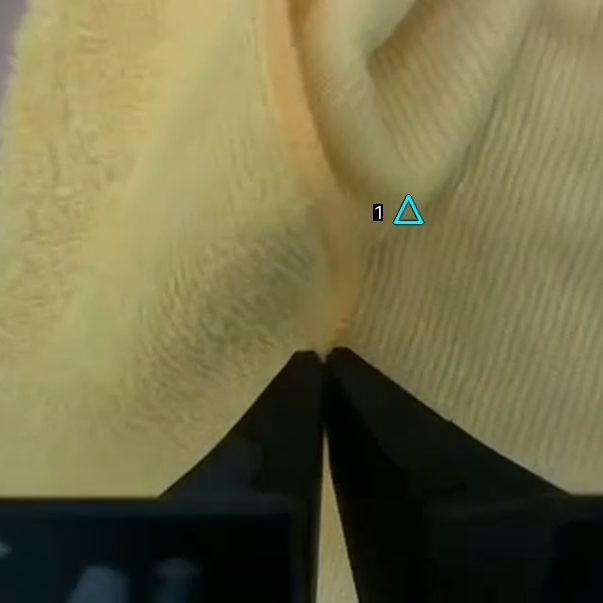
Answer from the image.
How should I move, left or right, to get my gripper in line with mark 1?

right

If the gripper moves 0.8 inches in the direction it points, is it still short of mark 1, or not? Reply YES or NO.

NO

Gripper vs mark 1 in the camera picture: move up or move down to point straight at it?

up

